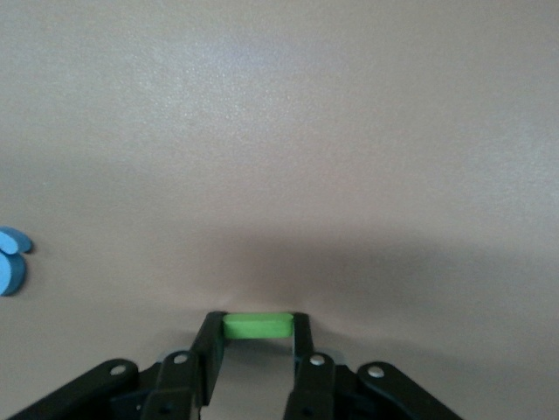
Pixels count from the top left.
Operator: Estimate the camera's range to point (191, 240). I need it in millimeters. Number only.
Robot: 154
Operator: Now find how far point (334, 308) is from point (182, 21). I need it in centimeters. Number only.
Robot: 14.4
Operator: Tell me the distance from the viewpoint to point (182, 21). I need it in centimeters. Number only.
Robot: 14.6
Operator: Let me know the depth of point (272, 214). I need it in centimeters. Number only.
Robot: 15.2
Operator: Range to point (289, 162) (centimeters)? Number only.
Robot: 15.0
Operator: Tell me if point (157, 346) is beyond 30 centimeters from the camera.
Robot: No
